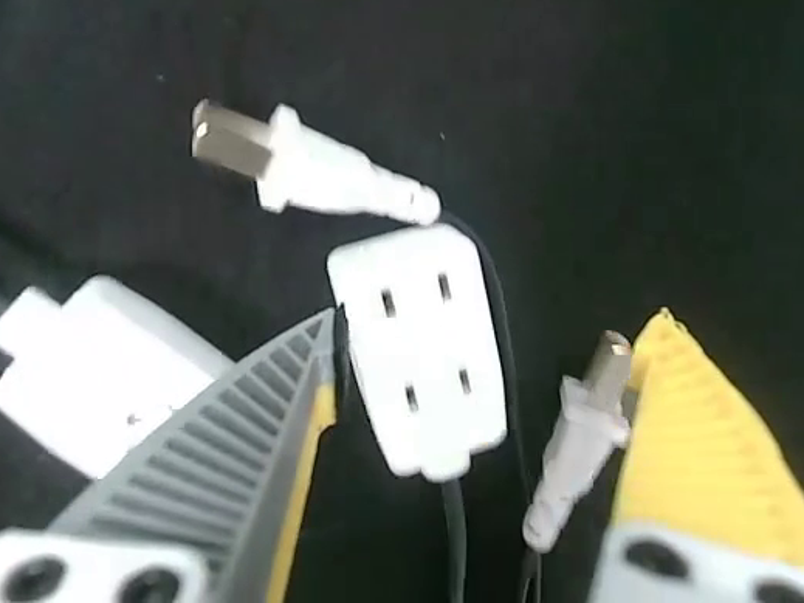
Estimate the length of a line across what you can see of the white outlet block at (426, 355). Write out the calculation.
True size ≈ 5.7 cm
Opposite edges: (395, 230), (457, 477)
Size in pixels = √((457 - 395)² + (477 - 230)²) = 255 px
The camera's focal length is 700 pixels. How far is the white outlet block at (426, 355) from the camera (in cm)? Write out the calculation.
Depth = focal length · true size / size in pixels = 700 · 5.7 / 255 = 15.6 cm
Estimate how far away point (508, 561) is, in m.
0.18
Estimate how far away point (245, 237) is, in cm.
15.1
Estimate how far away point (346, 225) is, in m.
0.15
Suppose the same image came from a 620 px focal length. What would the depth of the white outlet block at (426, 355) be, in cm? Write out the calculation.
Depth = focal length · true size / size in pixels = 620 · 5.7 / 255 = 13.9 cm
